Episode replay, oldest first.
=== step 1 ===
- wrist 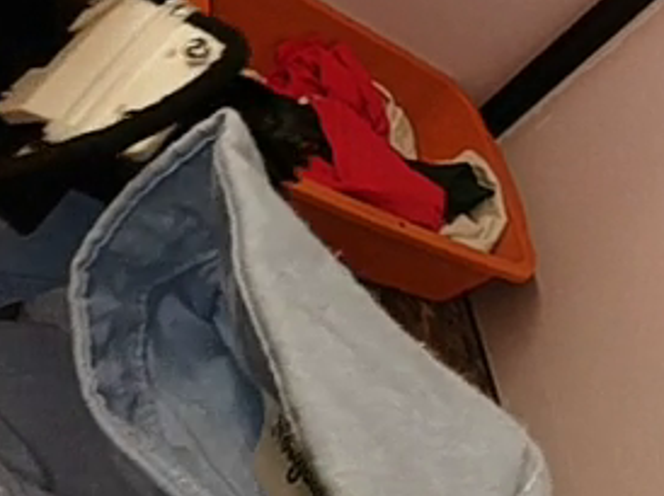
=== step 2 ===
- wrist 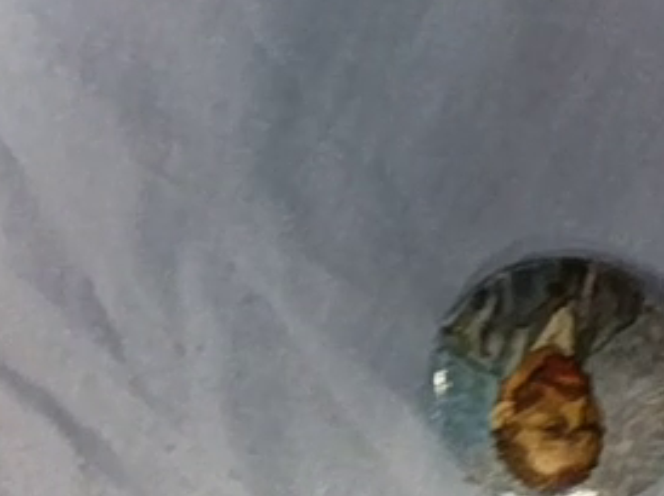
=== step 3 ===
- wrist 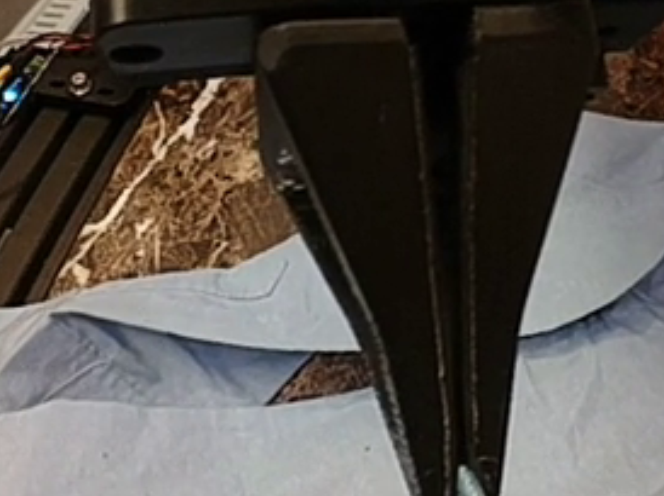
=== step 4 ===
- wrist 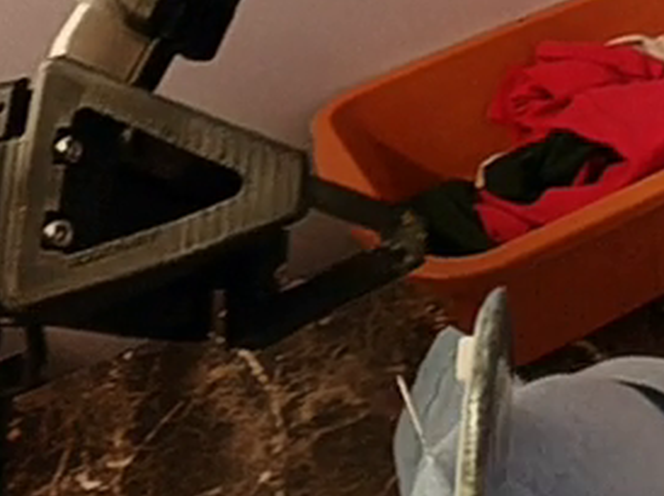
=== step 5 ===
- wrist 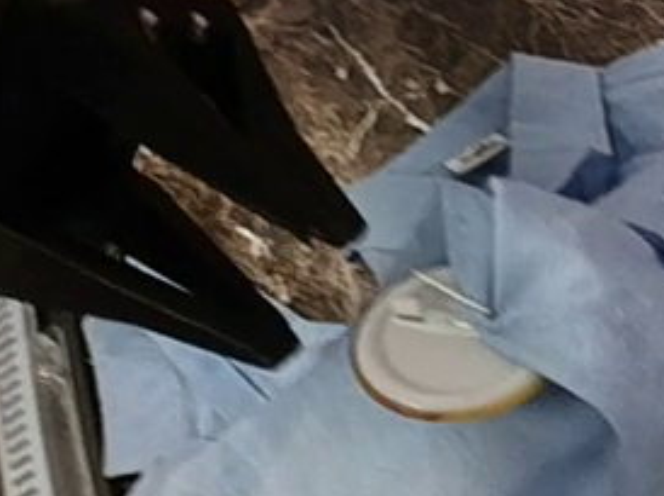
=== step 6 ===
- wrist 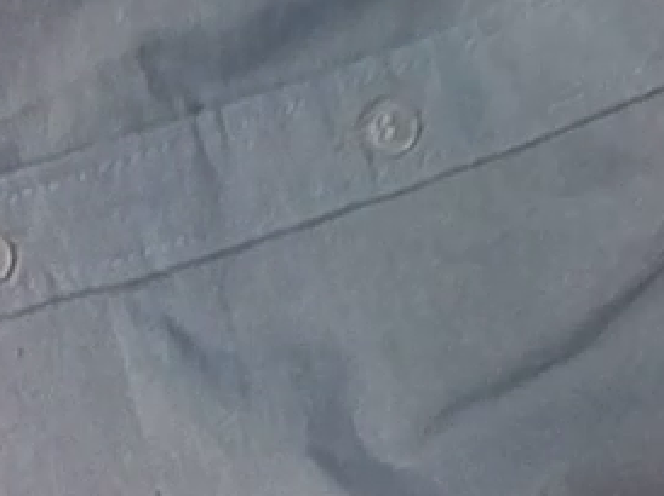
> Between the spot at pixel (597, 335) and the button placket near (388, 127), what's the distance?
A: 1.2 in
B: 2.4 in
B
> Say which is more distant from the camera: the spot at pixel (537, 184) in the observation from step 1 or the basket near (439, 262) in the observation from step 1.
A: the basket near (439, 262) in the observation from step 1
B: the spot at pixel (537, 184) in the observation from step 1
B
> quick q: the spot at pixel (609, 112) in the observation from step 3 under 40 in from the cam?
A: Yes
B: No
A
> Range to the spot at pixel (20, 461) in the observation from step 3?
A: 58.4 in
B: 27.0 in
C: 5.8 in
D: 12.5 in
D
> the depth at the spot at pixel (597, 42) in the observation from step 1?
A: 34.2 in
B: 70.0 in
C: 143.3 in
A
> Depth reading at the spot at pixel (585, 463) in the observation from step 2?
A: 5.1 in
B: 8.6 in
A
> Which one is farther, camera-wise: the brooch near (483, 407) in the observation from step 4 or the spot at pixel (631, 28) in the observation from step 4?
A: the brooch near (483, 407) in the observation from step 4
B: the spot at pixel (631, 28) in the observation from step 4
B
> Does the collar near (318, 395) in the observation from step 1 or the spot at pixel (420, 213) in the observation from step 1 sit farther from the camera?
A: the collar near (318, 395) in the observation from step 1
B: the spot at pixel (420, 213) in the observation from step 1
B
